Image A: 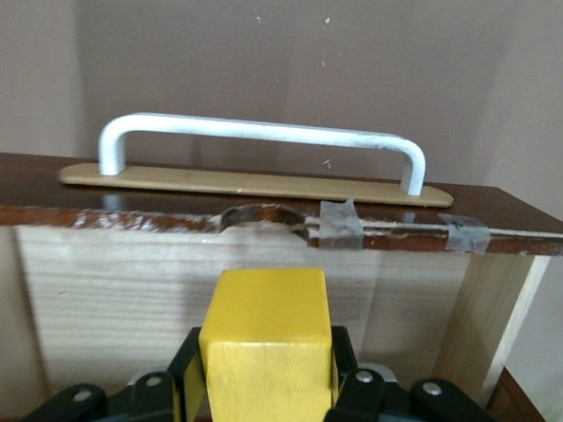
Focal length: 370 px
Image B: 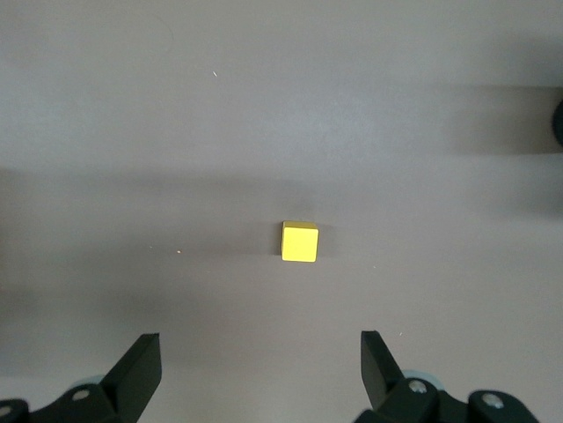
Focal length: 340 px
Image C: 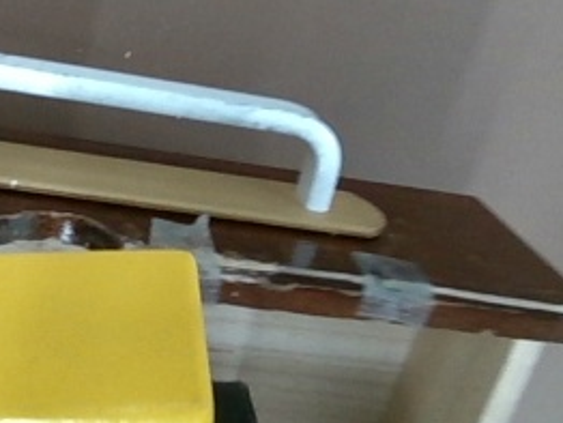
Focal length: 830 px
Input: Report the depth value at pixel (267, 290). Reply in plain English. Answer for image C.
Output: The depth of pixel (267, 290) is 23.1 centimeters.
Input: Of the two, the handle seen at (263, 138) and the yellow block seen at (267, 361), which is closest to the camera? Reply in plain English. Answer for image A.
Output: Between the yellow block seen at (267, 361) and the handle seen at (263, 138), the nearer to the camera turns out to be the yellow block.
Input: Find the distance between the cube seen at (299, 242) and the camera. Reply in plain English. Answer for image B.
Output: Measured from the camera, the cube seen at (299, 242) is 49.0 centimeters away.
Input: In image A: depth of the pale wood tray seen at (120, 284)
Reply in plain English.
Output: In camera coordinates, the pale wood tray seen at (120, 284) has a depth of 24.4 centimeters.
